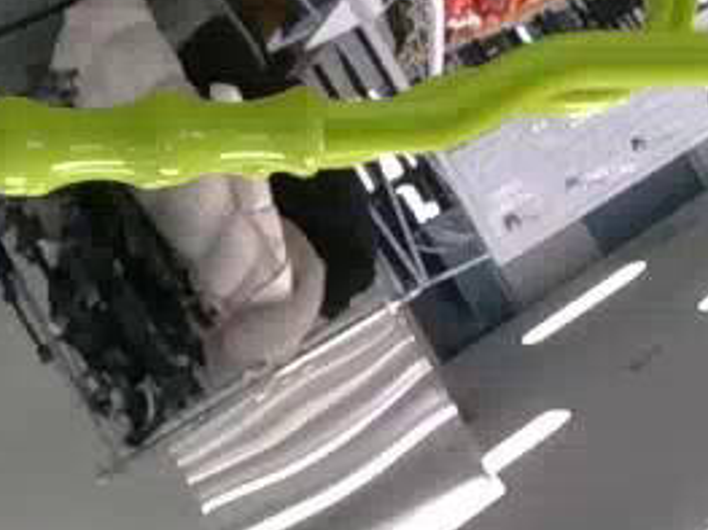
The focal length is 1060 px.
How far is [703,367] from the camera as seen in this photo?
17.479 feet

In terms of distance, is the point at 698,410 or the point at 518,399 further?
the point at 518,399

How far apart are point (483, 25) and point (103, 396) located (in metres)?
2.066

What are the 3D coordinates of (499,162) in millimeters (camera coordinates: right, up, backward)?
(234, 168, -1711)

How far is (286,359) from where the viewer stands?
387.6 cm

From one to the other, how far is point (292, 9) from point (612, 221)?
20.303ft

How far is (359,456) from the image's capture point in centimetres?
402.6

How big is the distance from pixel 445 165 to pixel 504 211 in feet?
0.399

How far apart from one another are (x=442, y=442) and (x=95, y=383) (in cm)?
139.2

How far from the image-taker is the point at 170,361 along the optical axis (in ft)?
10.776

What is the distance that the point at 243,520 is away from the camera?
12.729 ft

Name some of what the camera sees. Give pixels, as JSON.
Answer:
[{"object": "handle", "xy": [410, 122]}]

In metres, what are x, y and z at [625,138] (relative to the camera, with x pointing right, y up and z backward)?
(0.457, 0.215, -1.781)

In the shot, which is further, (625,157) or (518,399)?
(518,399)

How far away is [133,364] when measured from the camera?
10.713 feet

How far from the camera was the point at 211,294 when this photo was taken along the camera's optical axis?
3.570 metres

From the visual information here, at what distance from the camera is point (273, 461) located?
154.24 inches
